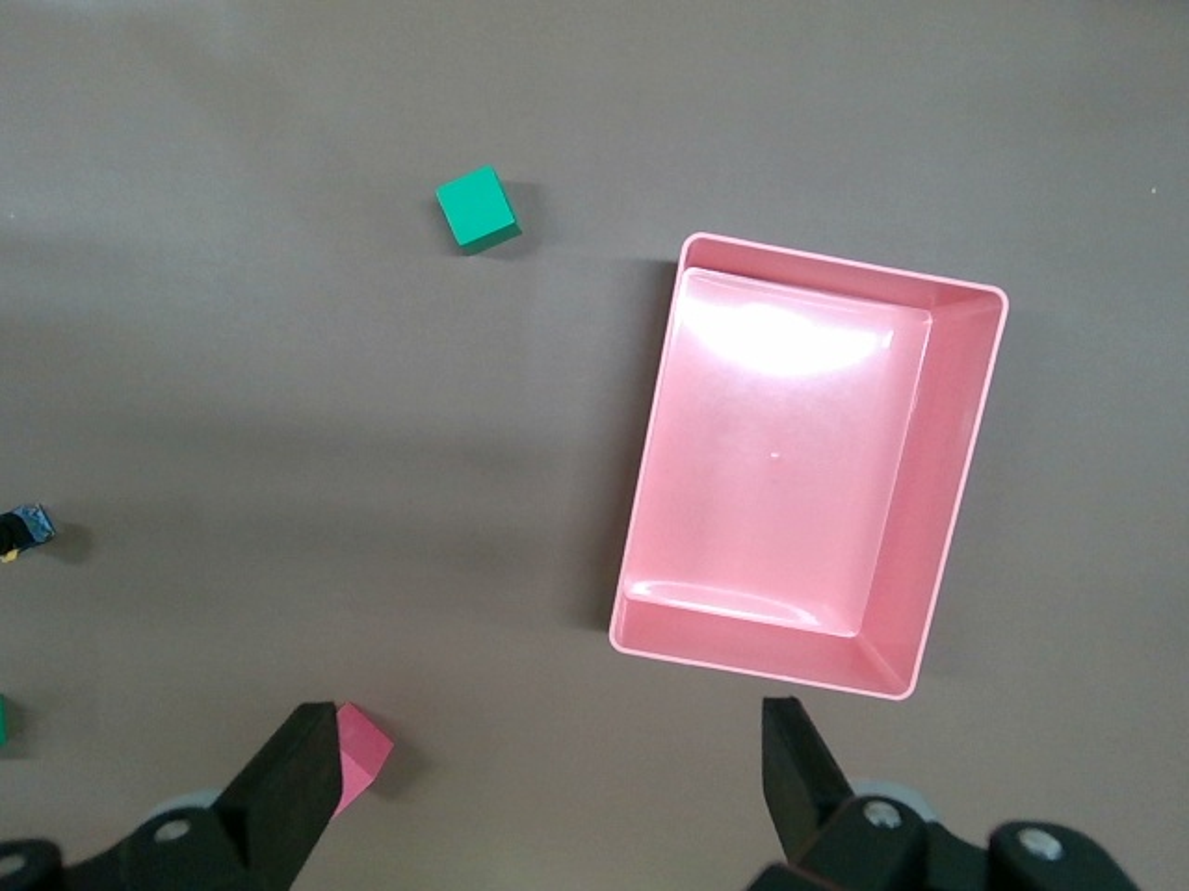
<question>Relative to the green cube near [476, 208], is the pink bin near [823, 381] up or down in the image?</question>
<answer>down</answer>
<question>Using the pink bin near [823, 381] as the anchor, say whether the green cube near [476, 208] is right or left of it in the image.</question>
<answer>left</answer>
<question>Is the green cube near [476, 208] narrower than 0.072 metres or not? Yes or no?</question>
<answer>yes</answer>
